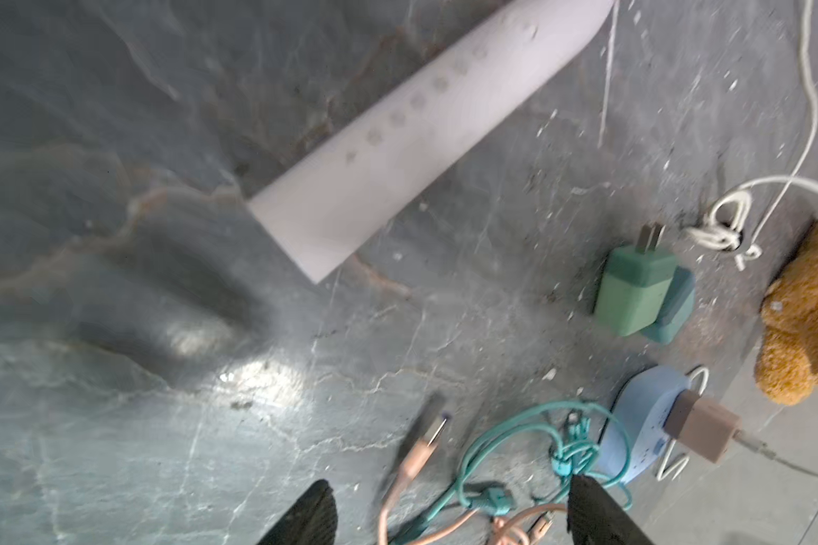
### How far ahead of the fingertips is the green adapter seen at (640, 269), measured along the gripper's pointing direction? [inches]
About 4.9 inches along the axis.

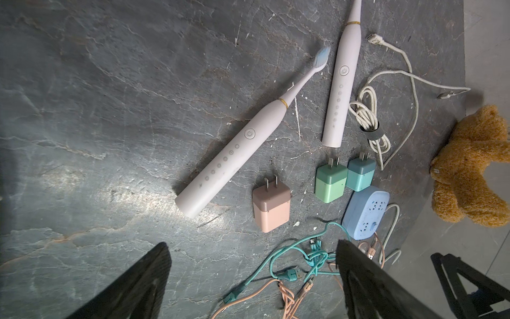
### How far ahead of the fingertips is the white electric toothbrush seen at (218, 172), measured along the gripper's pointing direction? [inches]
About 2.9 inches along the axis.

